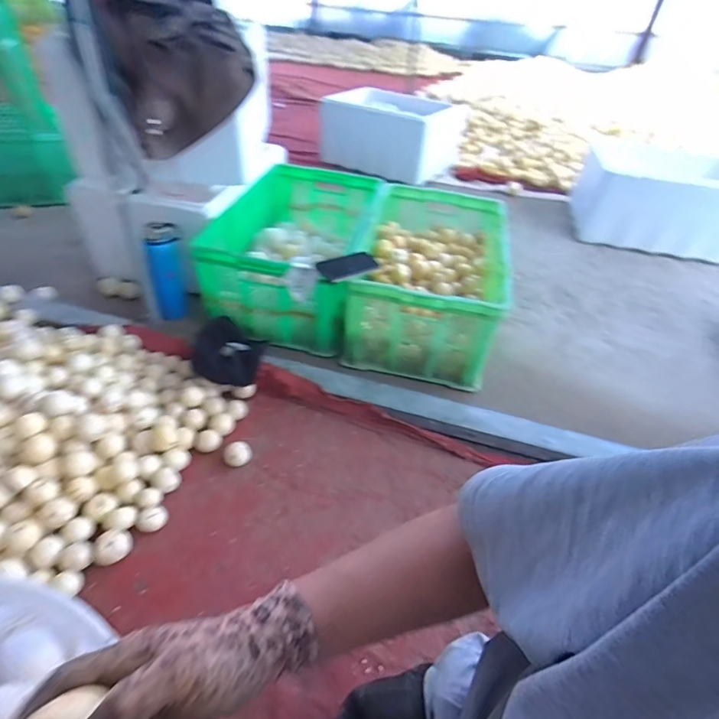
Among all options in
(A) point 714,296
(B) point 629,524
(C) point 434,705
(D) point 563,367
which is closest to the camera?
(B) point 629,524

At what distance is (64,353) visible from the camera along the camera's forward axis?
101.4 cm

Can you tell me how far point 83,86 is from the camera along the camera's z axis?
34.15 inches

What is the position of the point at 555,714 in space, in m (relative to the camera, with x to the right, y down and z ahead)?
(0.084, 0.152, 0.189)

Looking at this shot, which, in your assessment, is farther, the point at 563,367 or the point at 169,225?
the point at 563,367

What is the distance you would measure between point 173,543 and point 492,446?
0.694 meters

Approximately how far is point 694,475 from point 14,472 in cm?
98.8

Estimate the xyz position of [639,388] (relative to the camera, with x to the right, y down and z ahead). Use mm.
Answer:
(778, 82, 1226)

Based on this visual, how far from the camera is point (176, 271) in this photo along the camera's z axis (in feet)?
3.965

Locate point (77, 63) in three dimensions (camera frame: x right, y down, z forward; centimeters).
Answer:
(-53.8, -56.5, 84.3)

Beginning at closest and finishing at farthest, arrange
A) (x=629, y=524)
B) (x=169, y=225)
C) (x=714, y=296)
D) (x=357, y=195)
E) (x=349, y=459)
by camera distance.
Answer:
1. (x=629, y=524)
2. (x=349, y=459)
3. (x=169, y=225)
4. (x=357, y=195)
5. (x=714, y=296)

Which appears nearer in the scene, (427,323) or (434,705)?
(434,705)

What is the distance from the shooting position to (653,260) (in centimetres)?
183.0

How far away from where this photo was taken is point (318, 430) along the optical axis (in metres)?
1.030

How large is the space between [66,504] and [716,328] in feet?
6.140

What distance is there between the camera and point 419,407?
106.1 centimetres

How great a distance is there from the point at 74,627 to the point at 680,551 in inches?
27.14

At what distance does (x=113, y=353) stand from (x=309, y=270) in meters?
0.508

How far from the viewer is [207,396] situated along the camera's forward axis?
1.019 meters

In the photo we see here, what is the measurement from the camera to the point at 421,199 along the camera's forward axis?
1.428m

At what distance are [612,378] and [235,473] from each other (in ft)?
3.422

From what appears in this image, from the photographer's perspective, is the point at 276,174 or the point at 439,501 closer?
the point at 439,501

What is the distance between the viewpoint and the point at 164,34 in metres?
0.957
